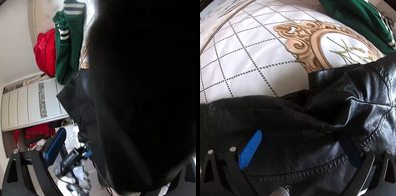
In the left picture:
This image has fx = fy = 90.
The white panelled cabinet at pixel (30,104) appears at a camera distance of 185.0 cm.
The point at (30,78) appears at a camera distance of 222.0 cm.
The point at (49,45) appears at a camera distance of 101.7 cm.
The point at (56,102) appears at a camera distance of 203.1 cm.
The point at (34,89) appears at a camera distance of 202.5 cm.
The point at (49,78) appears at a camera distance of 226.6 cm.
